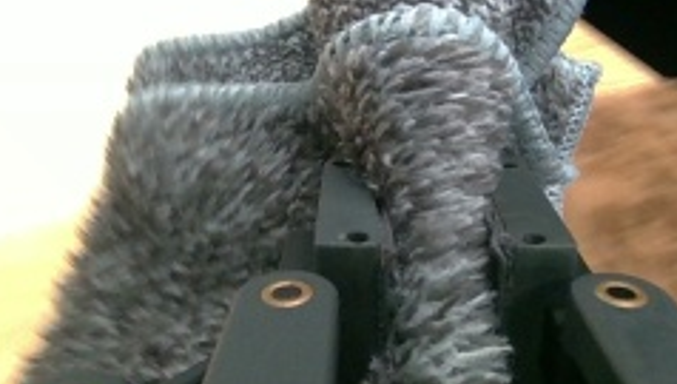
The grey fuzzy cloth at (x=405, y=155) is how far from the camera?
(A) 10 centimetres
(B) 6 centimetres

A

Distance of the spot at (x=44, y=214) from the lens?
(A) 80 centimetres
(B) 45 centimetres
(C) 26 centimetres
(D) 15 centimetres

C

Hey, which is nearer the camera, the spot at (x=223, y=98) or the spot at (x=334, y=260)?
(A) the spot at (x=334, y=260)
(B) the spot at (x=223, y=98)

A

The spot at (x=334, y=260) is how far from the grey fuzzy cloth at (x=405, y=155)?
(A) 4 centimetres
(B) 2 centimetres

B

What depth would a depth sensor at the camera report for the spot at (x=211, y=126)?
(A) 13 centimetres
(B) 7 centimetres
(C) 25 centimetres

A

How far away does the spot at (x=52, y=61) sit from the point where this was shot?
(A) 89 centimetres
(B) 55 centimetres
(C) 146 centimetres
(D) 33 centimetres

D

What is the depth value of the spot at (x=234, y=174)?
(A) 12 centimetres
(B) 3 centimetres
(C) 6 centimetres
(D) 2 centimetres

A

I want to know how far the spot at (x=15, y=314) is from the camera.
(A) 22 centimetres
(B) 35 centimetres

A

